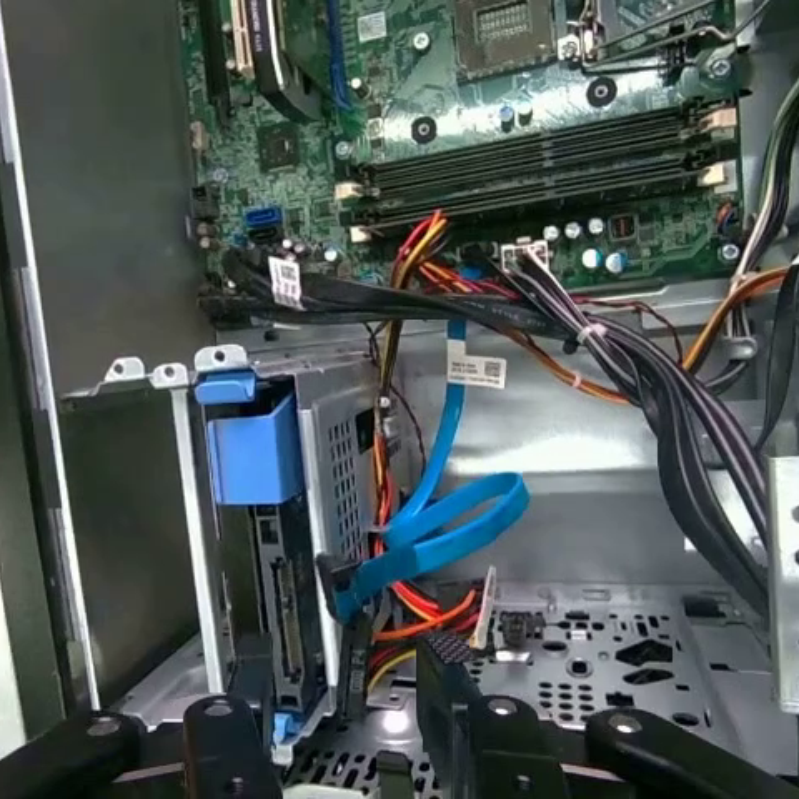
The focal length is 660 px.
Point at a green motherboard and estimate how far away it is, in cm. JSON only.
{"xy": [463, 109], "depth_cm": 29.4}
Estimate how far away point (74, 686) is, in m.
0.215
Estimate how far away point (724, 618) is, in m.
0.283
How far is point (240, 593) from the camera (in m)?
0.207
